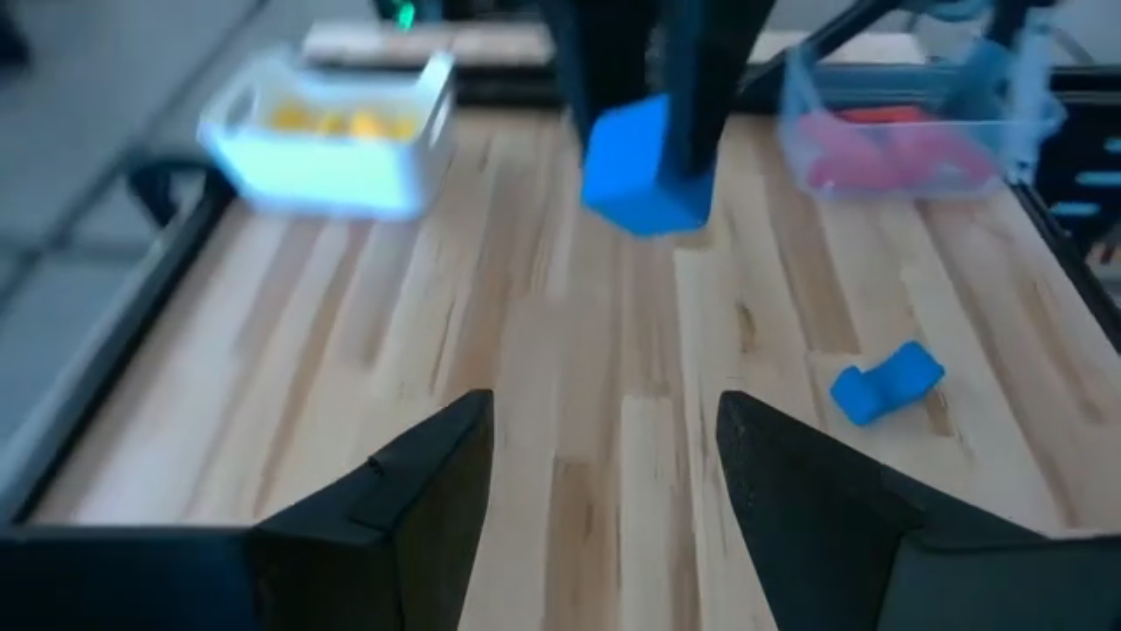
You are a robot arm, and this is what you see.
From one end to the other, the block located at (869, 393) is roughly 7 cm.
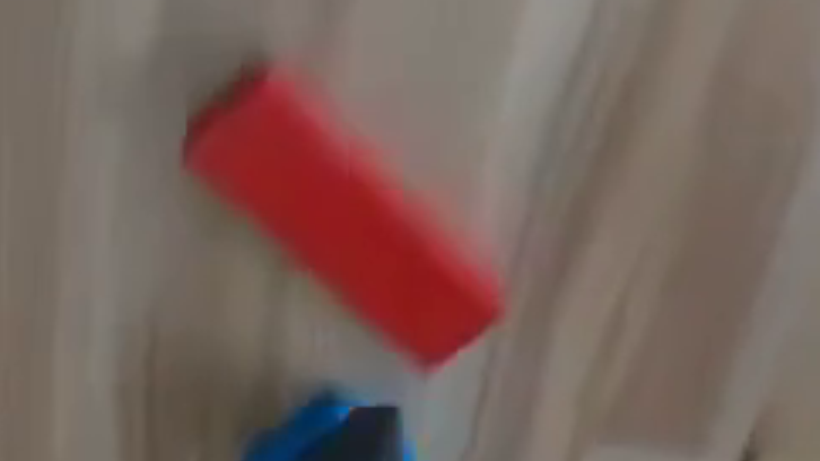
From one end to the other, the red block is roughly 8 cm.
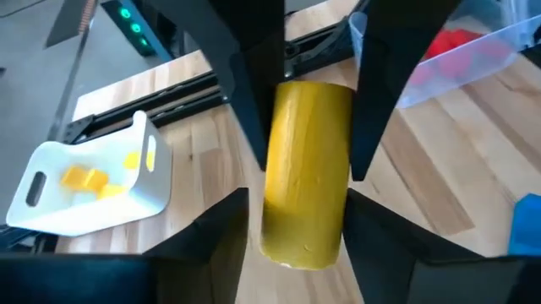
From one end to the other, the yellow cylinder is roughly 6 cm.
